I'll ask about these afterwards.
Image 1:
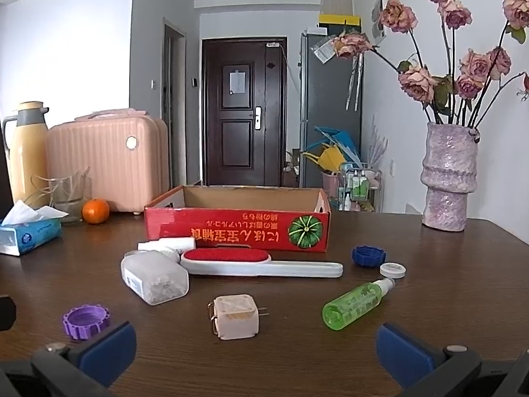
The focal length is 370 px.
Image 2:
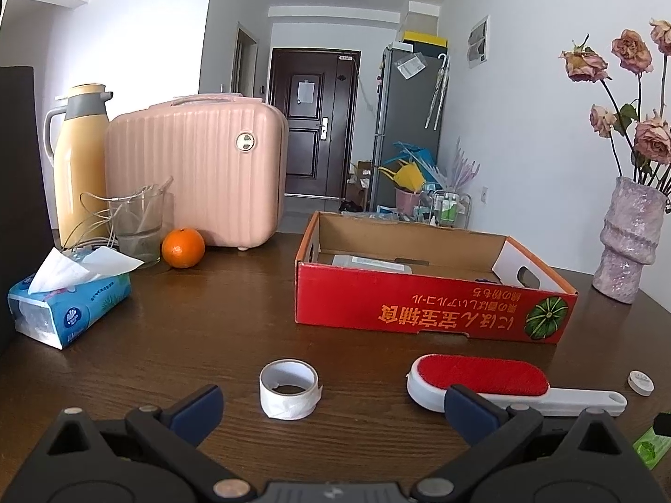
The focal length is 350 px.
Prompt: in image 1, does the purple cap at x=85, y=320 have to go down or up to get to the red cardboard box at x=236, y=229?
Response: up

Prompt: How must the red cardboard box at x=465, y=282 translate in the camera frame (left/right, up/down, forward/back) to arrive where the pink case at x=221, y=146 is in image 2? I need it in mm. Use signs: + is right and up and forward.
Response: -293, +206, +118

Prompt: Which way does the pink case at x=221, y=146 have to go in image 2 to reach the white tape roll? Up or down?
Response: down

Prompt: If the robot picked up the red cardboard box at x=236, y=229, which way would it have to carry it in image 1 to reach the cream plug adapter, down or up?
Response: down

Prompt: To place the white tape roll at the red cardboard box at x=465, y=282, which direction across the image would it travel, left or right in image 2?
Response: right

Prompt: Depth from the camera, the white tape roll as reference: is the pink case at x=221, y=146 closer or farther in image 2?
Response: farther

